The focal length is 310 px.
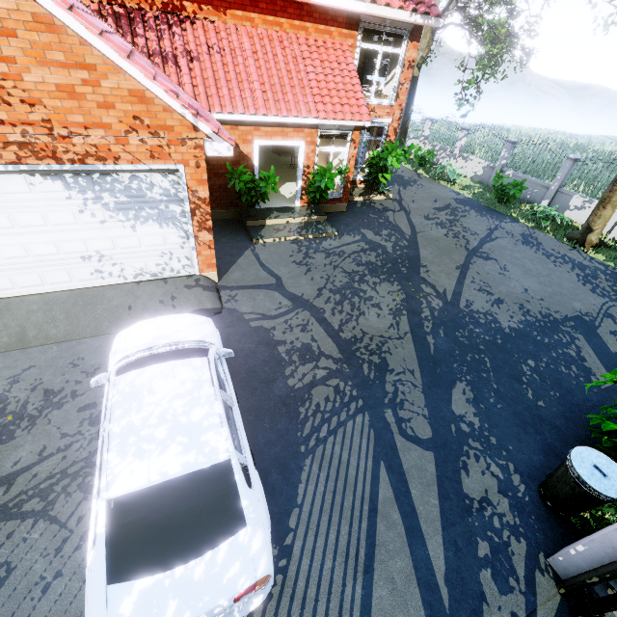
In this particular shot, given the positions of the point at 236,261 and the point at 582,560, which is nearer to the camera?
the point at 582,560

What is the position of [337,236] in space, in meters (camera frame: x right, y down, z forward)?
(1.04, -2.54, 10.90)

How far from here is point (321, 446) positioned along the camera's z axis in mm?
4887

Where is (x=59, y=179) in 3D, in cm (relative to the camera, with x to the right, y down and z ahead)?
(-451, -233, 558)

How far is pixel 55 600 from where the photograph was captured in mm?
3289

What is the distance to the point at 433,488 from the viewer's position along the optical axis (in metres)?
4.56

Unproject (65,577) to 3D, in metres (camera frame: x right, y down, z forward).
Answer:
(-2.71, 3.00, 3.43)

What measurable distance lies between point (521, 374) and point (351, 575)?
523 cm

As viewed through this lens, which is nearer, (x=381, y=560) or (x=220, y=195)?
(x=381, y=560)

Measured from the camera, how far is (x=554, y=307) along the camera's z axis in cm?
873

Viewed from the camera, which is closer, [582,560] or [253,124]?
[582,560]

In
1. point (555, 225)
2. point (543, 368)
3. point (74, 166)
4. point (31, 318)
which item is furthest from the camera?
point (555, 225)

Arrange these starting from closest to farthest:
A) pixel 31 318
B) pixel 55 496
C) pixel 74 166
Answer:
pixel 55 496 → pixel 74 166 → pixel 31 318

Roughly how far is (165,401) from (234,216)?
8.80m

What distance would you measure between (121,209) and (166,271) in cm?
165

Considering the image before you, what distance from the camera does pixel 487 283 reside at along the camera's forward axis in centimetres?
936

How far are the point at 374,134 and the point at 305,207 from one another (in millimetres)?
6644

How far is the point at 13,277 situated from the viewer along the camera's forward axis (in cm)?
625

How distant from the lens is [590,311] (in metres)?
8.72

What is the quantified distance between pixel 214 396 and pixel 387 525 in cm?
289

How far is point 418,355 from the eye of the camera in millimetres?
6695

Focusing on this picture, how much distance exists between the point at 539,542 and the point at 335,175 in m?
9.93

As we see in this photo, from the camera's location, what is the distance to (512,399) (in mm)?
6004
